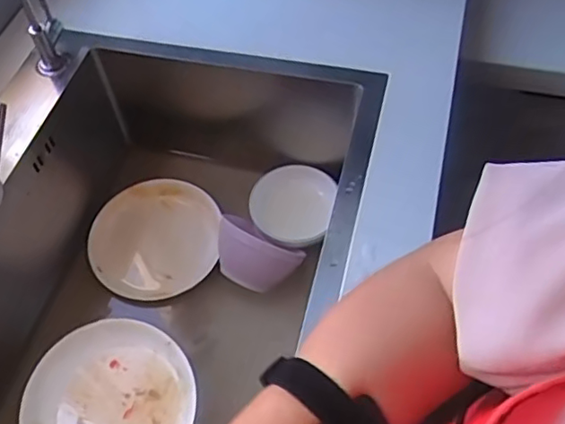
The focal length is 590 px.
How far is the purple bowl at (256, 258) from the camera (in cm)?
72.5
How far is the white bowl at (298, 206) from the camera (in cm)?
78.8
